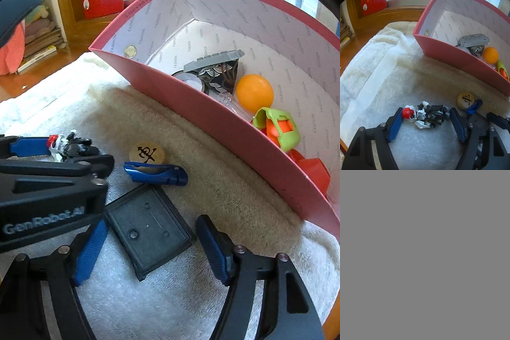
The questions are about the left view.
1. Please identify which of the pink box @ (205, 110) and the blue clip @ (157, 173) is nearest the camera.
I'd say the pink box.
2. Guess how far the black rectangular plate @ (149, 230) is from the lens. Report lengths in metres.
Depth: 0.110 metres.
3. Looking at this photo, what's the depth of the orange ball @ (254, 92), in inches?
About 4.2 inches from the camera.
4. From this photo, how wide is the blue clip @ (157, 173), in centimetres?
It's about 1.6 centimetres across.
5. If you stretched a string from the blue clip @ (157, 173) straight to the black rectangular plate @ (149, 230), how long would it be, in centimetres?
~4.1 centimetres
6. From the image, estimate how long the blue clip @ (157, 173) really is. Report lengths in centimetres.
Looks like 4.7 centimetres.
